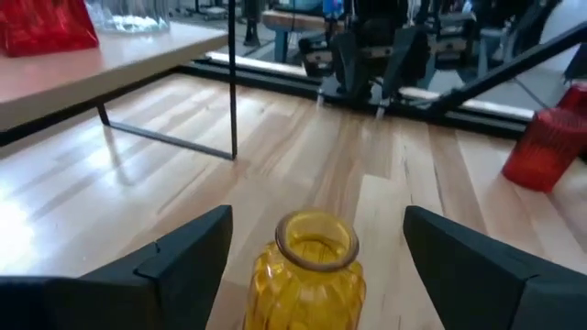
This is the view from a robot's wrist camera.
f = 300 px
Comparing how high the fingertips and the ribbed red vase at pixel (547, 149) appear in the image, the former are lower.
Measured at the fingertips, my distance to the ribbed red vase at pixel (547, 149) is 15 in.
